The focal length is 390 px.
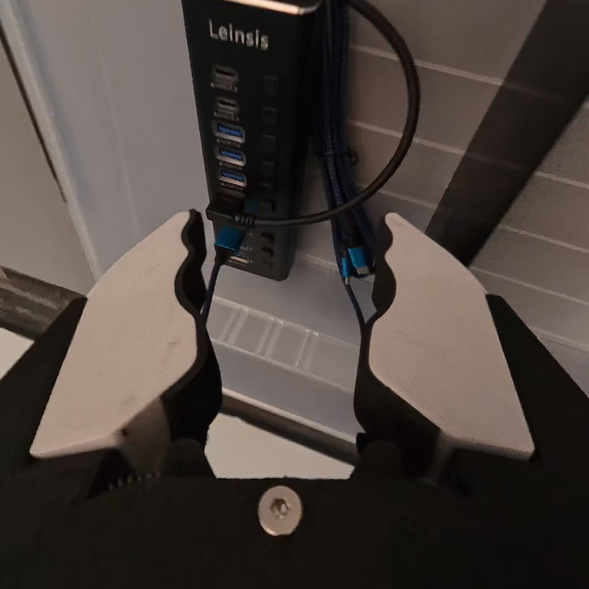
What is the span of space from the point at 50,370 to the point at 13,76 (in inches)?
9.83

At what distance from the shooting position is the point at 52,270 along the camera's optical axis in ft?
1.305

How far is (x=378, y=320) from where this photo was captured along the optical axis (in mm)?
86

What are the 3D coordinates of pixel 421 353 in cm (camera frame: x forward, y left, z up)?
(7.9, -2.5, -1.0)

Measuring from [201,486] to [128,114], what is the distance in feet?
0.758

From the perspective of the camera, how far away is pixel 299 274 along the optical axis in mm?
277

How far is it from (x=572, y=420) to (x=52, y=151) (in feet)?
0.812

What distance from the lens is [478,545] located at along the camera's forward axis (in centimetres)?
5.2

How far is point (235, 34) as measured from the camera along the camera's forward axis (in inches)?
5.09

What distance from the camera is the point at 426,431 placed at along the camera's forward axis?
67 millimetres

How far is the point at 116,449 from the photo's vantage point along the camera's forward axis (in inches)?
2.57

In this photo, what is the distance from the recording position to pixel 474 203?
190mm

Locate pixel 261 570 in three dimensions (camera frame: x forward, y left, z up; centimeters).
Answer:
(5.0, 0.4, -3.1)

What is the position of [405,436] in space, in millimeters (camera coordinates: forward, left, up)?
(71, -19, -23)

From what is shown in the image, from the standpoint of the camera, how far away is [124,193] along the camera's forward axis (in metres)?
0.275
